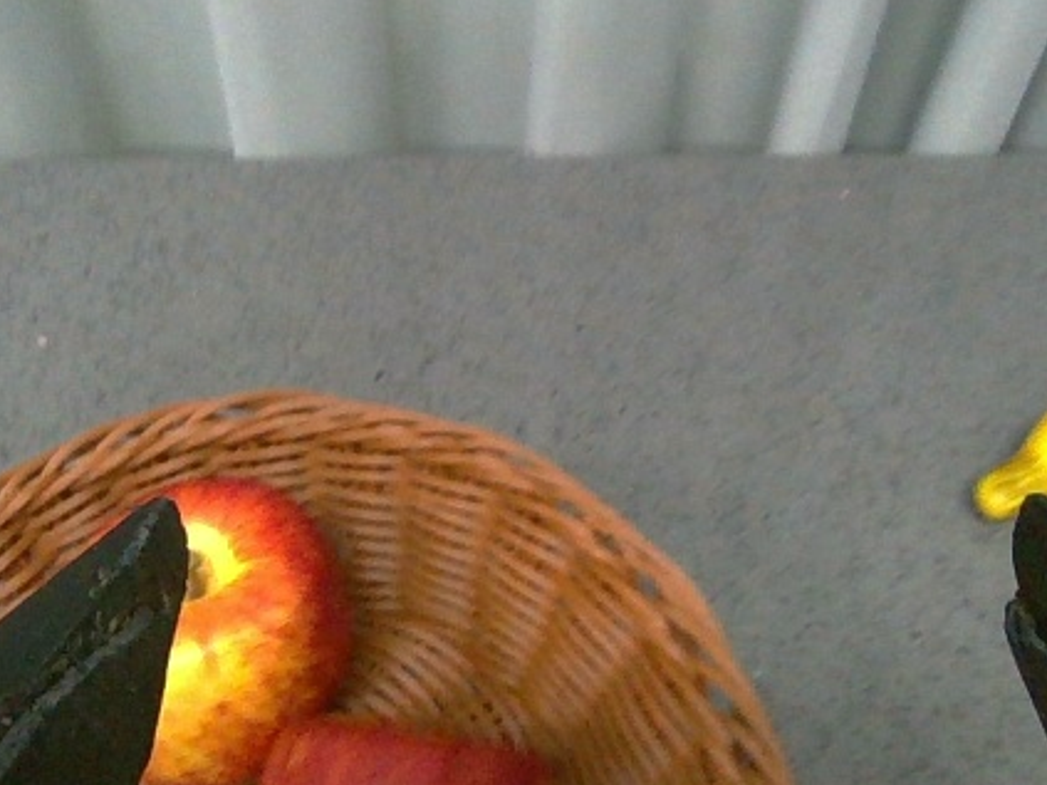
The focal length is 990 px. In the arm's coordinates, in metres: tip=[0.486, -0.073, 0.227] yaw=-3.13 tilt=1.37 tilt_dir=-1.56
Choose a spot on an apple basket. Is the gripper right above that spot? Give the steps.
Apple basket: pixel (669, 692)
Going straight down, the gripper lands: below the picture
Error right in the picture ≈ 0.036 m
Error up in the picture ≈ 0.049 m
Picture right, in the arm's axes = (cos(yaw), sin(yaw)) = (cos(-3.13), sin(-3.13)) = (-1.000, -0.012)
Picture up, in the arm's axes = (-sin(yaw), cos(yaw)) = (0.012, -1.000)
Move = error right × picture right + error up × picture up = 0.036 × (-1.000, -0.012) + 0.049 × (0.012, -1.000) = (-0.035, -0.049) m
Target = tip + move = (0.486, -0.073) + (-0.035, -0.049) = (0.451, -0.122) m
Distance to move = √((-0.035)² + (-0.049)²) = 0.060 m
Lined up (within 0.02 m)? 0.060 ≥ 0.02, so no
